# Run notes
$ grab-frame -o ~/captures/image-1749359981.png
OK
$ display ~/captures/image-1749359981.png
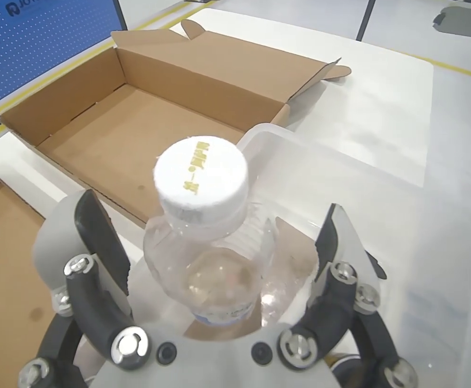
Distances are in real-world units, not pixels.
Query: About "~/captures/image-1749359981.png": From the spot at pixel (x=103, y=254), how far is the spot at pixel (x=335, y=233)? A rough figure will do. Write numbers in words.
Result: Ten centimetres
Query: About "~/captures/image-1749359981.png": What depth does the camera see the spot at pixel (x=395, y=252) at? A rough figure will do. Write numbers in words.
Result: Twenty-four centimetres
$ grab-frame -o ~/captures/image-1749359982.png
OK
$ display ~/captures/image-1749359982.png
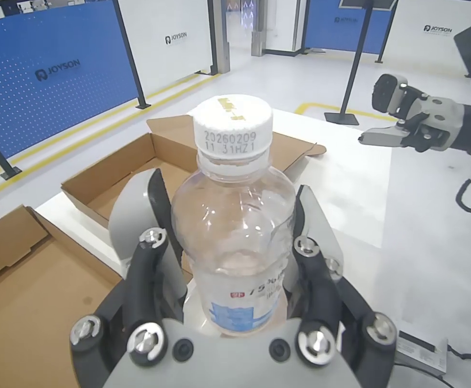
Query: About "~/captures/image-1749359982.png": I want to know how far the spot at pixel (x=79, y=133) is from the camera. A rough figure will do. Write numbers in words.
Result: Two hundred seventeen centimetres
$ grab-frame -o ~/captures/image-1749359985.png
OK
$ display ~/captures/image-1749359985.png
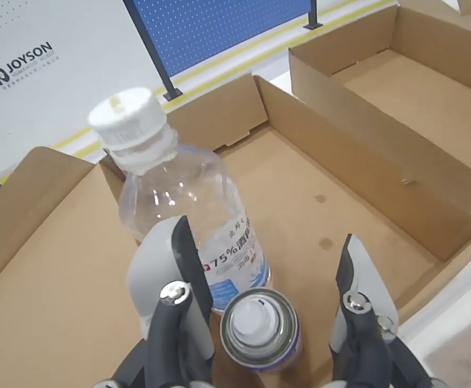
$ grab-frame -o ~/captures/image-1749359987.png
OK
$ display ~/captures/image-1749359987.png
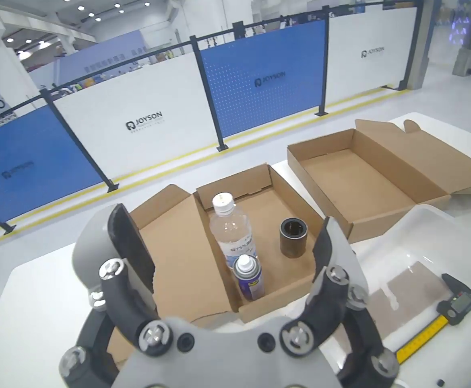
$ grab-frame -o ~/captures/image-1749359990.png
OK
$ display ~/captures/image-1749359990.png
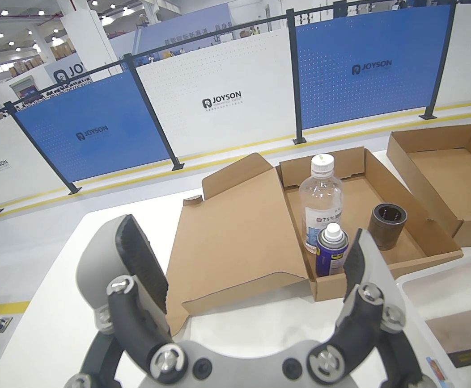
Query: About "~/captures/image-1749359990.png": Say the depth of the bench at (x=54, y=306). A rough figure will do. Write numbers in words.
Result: Forty-three centimetres
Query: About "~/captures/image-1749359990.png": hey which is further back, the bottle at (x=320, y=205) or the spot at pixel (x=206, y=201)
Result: The spot at pixel (x=206, y=201)
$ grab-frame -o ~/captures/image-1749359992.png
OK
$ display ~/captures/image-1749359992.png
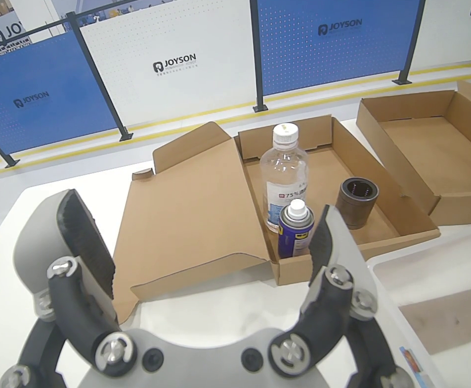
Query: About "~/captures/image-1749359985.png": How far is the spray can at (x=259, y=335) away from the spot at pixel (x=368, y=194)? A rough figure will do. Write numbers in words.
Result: Twenty centimetres
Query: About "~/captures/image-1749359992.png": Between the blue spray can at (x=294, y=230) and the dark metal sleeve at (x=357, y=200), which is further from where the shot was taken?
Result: The dark metal sleeve
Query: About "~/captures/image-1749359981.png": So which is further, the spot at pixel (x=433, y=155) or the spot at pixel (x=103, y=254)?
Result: The spot at pixel (x=433, y=155)
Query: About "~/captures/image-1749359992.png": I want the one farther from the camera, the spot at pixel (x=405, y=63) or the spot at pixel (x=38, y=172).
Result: The spot at pixel (x=405, y=63)
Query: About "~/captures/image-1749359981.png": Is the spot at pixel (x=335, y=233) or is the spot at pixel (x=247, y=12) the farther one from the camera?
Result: The spot at pixel (x=247, y=12)
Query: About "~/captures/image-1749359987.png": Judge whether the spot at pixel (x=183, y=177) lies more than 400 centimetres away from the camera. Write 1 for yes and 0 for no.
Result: 0
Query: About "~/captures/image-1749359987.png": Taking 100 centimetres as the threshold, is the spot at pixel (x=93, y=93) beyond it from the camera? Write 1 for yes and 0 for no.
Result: 1
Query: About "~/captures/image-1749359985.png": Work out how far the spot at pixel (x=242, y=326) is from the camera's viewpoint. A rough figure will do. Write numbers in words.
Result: Eleven centimetres
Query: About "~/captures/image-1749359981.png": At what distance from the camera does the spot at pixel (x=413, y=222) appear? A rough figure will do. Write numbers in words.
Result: Twenty centimetres
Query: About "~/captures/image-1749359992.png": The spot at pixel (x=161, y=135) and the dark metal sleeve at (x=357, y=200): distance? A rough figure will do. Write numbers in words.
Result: Two hundred nineteen centimetres
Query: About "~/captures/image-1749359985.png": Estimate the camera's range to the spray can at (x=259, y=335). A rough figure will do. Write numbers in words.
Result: Twelve centimetres
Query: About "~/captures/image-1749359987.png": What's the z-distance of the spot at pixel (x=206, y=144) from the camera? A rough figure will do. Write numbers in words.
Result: Two hundred forty-eight centimetres
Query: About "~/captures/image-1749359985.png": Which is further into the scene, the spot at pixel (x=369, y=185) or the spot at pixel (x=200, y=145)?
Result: The spot at pixel (x=200, y=145)
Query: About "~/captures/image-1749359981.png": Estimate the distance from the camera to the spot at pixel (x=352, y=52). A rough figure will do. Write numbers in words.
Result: Fifty centimetres
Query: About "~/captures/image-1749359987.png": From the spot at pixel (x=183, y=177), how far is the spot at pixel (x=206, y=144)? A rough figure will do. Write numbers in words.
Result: Sixty-one centimetres
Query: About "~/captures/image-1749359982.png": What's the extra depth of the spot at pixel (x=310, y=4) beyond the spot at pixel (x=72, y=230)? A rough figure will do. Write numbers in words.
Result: Three hundred thirty-six centimetres
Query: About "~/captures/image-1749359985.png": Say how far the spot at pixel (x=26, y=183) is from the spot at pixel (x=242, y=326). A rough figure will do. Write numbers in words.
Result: Thirty centimetres
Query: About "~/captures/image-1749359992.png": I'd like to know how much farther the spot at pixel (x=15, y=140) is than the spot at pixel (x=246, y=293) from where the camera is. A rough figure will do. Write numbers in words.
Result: One hundred eighty-seven centimetres
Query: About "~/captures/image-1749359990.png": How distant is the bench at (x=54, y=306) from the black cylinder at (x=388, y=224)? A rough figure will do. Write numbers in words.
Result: Sixty-six centimetres
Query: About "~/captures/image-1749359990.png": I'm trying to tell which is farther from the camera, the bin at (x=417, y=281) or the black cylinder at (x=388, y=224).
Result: The black cylinder
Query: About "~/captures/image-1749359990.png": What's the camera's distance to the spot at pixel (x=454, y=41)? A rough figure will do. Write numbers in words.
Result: One hundred eighty-five centimetres
